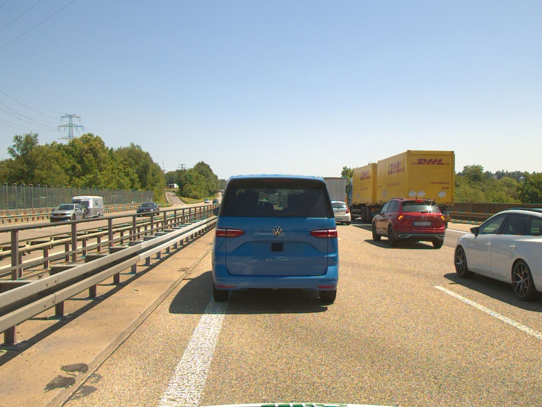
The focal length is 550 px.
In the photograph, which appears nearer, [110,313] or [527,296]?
[110,313]

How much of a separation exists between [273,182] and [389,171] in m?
25.8

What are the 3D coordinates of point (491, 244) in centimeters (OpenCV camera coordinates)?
(402, 72, 997)

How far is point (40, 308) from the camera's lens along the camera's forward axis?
200 inches

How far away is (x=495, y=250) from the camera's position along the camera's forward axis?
9.85 metres

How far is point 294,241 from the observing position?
774 centimetres

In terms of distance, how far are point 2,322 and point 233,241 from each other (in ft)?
12.3

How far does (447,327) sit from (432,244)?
13384 mm

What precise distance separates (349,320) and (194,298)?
2.56m

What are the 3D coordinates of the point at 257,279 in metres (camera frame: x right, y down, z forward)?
(-0.19, 1.01, 7.56)

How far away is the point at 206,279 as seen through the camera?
10.5 m

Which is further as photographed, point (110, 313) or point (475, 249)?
point (475, 249)

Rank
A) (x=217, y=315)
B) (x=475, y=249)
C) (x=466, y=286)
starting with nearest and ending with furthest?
(x=217, y=315) < (x=466, y=286) < (x=475, y=249)

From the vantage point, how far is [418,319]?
7.20 m

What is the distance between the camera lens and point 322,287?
25.4ft

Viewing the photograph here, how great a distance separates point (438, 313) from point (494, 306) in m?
1.16

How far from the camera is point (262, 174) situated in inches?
325

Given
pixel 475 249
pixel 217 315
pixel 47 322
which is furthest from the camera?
pixel 475 249

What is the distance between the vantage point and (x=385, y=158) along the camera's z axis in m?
33.6

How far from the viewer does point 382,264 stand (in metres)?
13.4

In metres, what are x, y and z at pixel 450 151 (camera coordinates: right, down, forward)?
(9.38, -2.57, 28.53)

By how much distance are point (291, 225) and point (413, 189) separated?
22.1 meters

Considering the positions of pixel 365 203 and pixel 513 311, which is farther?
pixel 365 203
